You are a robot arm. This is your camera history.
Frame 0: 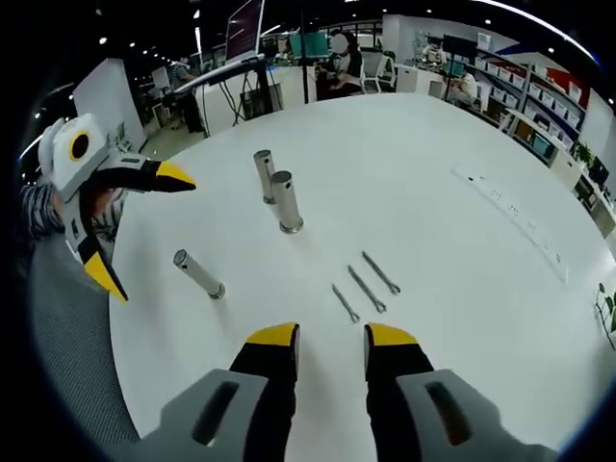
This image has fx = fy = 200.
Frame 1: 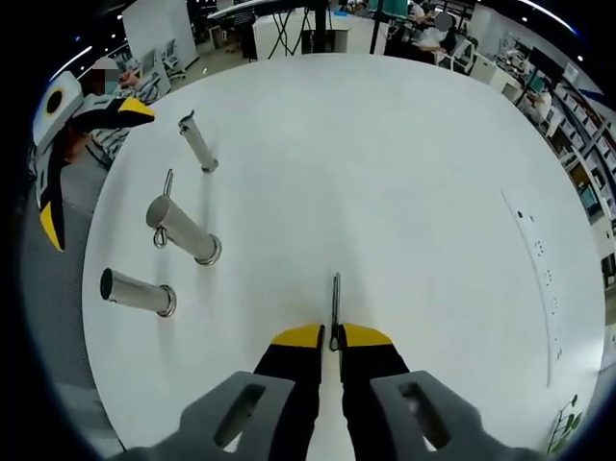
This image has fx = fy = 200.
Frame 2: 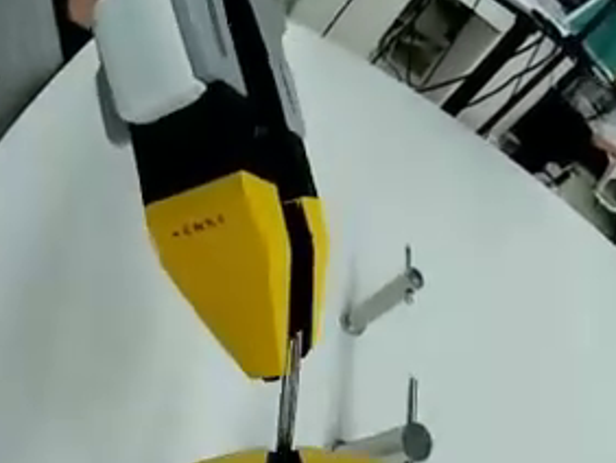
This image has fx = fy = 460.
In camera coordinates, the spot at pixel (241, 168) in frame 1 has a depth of 18 centimetres.
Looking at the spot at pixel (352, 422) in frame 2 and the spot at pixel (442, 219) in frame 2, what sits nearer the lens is the spot at pixel (352, 422) in frame 2.
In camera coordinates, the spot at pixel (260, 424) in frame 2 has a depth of 22 centimetres.
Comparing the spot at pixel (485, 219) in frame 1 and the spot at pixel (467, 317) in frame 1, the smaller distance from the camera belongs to the spot at pixel (467, 317) in frame 1.
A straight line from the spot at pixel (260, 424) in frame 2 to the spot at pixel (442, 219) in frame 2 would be 26 centimetres long.
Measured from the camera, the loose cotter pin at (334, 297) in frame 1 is 13 centimetres away.
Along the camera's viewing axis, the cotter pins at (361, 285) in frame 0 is 17 centimetres out.
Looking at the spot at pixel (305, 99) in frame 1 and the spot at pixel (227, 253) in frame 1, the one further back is the spot at pixel (305, 99) in frame 1.
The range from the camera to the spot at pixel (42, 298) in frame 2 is 20 centimetres.
